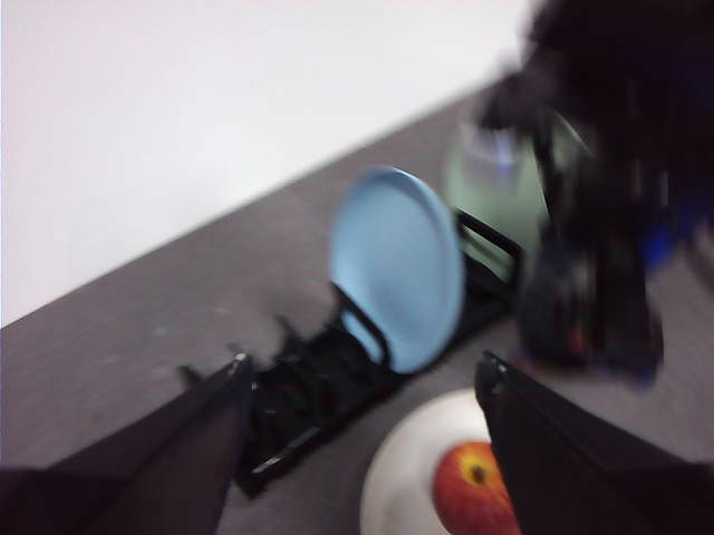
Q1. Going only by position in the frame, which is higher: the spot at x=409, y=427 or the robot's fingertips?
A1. the robot's fingertips

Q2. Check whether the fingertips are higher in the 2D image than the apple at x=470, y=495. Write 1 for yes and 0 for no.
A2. 1

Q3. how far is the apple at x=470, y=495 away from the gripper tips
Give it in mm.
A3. 265

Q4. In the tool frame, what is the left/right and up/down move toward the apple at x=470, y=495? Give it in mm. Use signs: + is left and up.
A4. [-72, -199]

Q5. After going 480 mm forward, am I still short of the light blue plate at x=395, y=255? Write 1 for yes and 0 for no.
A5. 0

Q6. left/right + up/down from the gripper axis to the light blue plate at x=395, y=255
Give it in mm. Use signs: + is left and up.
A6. [-30, -95]

